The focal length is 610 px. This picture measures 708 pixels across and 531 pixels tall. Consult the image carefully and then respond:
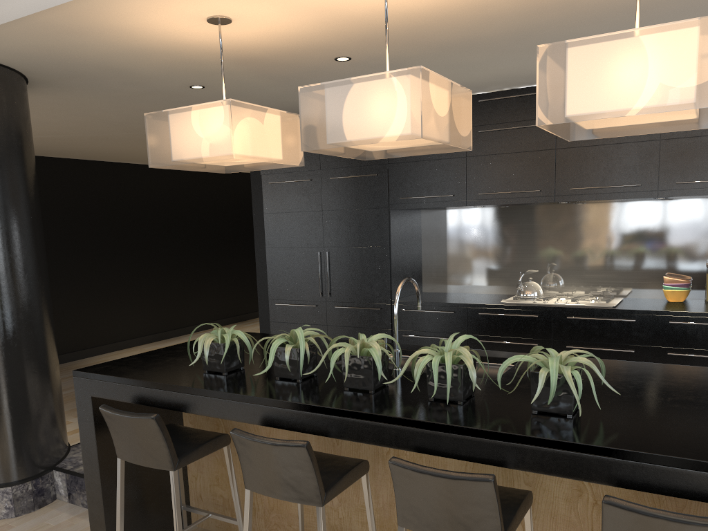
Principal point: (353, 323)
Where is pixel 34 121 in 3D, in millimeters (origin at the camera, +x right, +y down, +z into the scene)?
(-2852, -1807, 5444)

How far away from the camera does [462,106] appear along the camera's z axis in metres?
2.57

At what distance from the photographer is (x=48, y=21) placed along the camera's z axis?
2.90 metres

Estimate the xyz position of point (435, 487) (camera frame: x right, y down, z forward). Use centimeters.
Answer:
(26, 53, 198)

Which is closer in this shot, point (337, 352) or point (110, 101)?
point (337, 352)

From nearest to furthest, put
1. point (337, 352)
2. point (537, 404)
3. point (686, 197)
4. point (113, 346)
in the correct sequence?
point (537, 404) → point (337, 352) → point (686, 197) → point (113, 346)

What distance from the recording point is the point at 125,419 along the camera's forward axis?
8.83ft

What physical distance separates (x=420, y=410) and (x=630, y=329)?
303 cm

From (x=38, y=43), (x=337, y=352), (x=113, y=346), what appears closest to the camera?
(x=337, y=352)

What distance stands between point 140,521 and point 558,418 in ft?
7.69

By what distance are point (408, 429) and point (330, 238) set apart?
3.89 m

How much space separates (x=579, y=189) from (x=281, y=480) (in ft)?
11.2

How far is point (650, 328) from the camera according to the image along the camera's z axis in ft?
14.8

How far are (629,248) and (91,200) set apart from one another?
6967mm

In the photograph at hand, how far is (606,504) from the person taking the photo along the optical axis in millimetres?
1709

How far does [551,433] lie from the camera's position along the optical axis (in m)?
1.92

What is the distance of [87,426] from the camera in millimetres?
3046

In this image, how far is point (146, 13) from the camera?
9.29ft

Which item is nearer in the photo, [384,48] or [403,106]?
[403,106]

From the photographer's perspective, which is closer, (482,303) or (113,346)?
(482,303)

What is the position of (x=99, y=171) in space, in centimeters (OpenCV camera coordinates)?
(-359, -216, 862)

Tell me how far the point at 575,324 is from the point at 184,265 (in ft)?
23.1

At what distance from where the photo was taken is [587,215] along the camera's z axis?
5.27 metres
